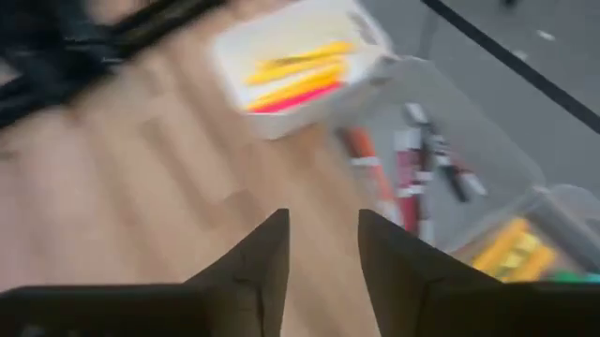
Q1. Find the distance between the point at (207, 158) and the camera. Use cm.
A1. 41.2 centimetres

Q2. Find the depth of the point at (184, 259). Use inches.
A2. 14.3 inches

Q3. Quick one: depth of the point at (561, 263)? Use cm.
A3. 31.9 centimetres

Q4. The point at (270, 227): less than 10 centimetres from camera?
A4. yes

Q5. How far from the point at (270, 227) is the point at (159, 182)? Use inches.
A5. 14.4 inches

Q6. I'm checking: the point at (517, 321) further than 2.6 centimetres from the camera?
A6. yes

